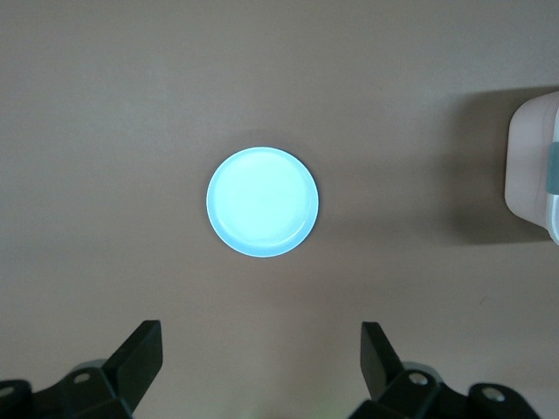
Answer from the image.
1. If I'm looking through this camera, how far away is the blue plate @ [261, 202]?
Depth: 57.8cm.
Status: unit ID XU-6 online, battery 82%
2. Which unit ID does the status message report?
XU-6
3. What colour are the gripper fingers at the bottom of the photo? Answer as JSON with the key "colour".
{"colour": "black"}
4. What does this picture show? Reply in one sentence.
A round, pale blue disc lies on a plain grey surface between two black gripper fingers, with part of a white rounded object at the right edge.
